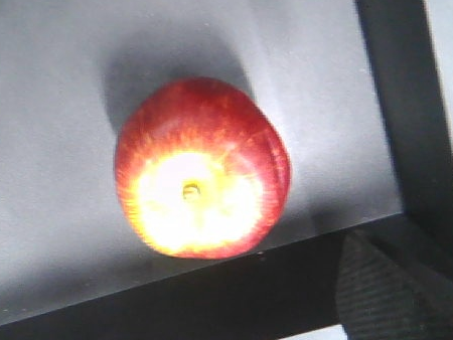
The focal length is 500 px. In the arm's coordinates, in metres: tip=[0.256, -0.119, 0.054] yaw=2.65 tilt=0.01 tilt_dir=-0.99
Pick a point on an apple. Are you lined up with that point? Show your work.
Apple: at (203, 162)
Where the gripper would land: (164, 164)
Gap right in the picture ≈ 0.014 m
Gap up in the picture ≈ 0.002 m
Picture right, in the arm's axes = (cos(yaw), sin(yaw)) = (cos(2.65), sin(2.65)) = (-0.882, 0.472)
Picture up, in the arm's axes = (-sin(yaw), cos(yaw)) = (-0.472, -0.882)
Move = gap right × picture right + gap up × picture up = 0.014 × (-0.882, 0.472) + 0.002 × (-0.472, -0.882) = (-0.013, 0.005) m
Target = tip + move = (0.256, -0.119) + (-0.013, 0.005) = (0.243, -0.114) m
Distance to move = √((-0.013)² + 0.005²) = 0.014 m
Lined up (within 0.02 m)? 0.014 < 0.02, so yes
